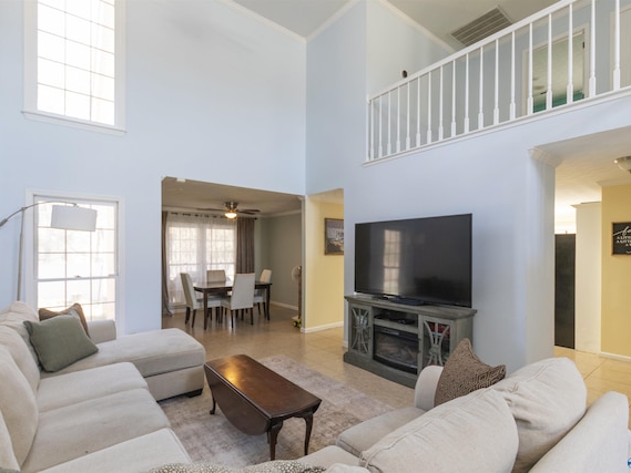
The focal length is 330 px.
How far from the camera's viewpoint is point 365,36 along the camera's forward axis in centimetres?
451

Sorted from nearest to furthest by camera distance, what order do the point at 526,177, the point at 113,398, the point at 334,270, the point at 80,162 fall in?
the point at 113,398 → the point at 526,177 → the point at 80,162 → the point at 334,270

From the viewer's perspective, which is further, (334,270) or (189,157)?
(334,270)

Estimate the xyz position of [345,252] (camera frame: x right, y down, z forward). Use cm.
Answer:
(43, 22, 472)

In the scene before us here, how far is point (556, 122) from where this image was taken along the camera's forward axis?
2765 mm

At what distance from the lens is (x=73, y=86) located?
3695 millimetres

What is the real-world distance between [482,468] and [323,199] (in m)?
5.03

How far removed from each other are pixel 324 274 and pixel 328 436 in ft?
11.2

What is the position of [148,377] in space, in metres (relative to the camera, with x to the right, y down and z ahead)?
(-1.42, 1.19, 2.79)

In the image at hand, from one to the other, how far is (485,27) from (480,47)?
101 inches

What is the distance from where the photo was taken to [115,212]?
12.8ft

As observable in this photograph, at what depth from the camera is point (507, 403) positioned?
1031 millimetres

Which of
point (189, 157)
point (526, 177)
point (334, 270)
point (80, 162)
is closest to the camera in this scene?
point (526, 177)

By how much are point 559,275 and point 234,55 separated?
19.0ft

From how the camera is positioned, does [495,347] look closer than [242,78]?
Yes

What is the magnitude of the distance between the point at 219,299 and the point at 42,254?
291cm

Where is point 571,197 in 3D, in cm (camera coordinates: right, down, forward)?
(384, -58, 490)

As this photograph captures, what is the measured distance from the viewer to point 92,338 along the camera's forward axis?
321cm

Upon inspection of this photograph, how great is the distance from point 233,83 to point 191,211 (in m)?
3.47

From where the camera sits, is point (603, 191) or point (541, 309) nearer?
point (541, 309)

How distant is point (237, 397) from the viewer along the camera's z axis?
2198 millimetres

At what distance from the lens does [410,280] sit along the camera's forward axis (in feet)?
11.7

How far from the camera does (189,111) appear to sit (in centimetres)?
439
